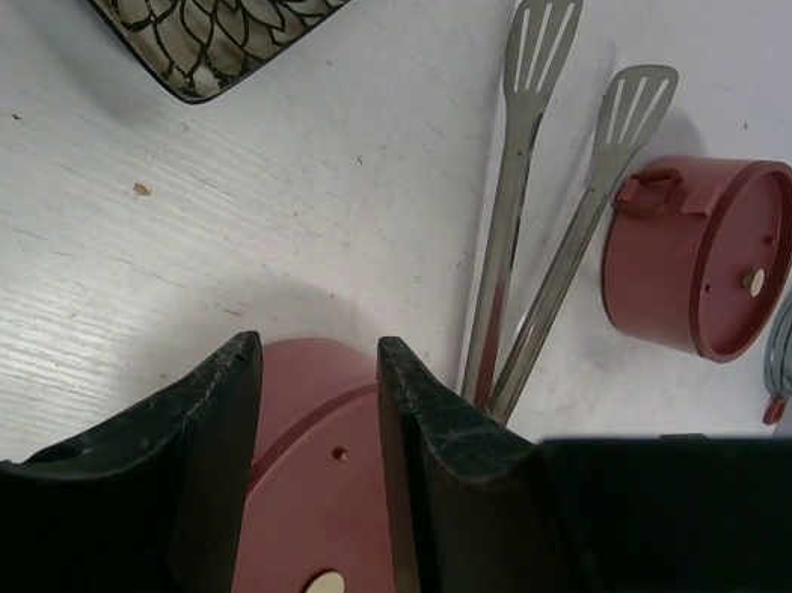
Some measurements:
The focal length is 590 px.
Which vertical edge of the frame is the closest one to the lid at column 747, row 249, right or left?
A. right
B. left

A

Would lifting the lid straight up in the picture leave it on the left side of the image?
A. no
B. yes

A

